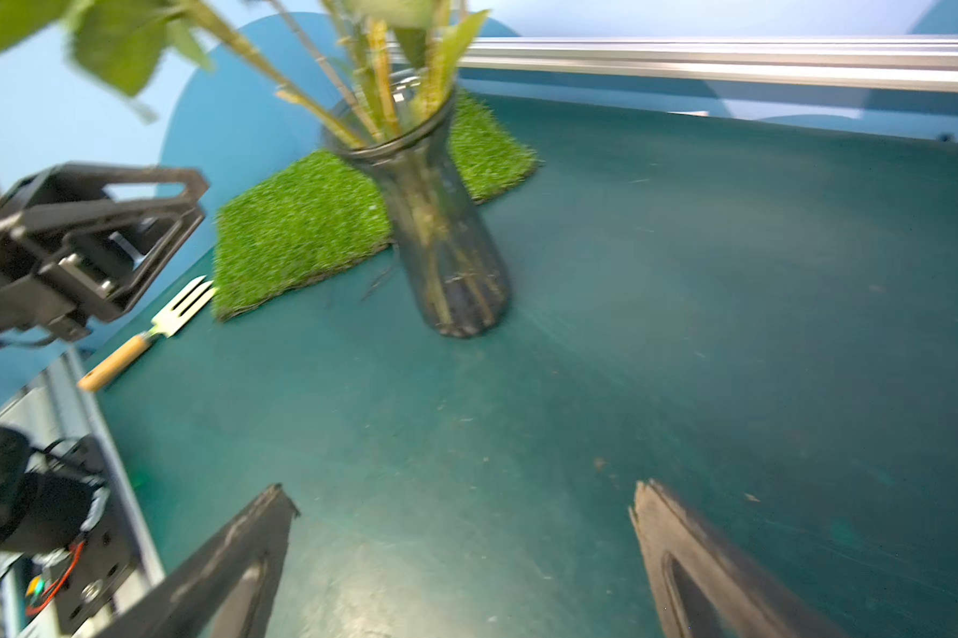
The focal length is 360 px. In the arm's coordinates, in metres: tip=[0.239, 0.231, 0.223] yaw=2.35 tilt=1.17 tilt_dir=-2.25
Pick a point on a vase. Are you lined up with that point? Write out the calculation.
Vase: pixel (442, 235)
Spot straight below the gripper: (536, 590)
Offset right in the image ≈ -0.037 m
Offset up in the image ≈ 0.218 m
Image right, in the arm's axes = (cos(yaw), sin(yaw)) = (cos(2.35), sin(2.35)) = (-0.703, 0.711)
Image up, in the arm's axes = (-sin(yaw), cos(yaw)) = (-0.711, -0.703)
Move = offset right × image right + offset up × image up = -0.037 × (-0.703, 0.711) + 0.218 × (-0.711, -0.703) = (-0.129, -0.180) m
New position = tip + move = (0.239, 0.231) + (-0.129, -0.180) = (0.110, 0.051) m
Distance to move = √((-0.129)² + (-0.180)²) = 0.221 m
Lined up (within 0.02 m)? 0.221 ≥ 0.02, so no
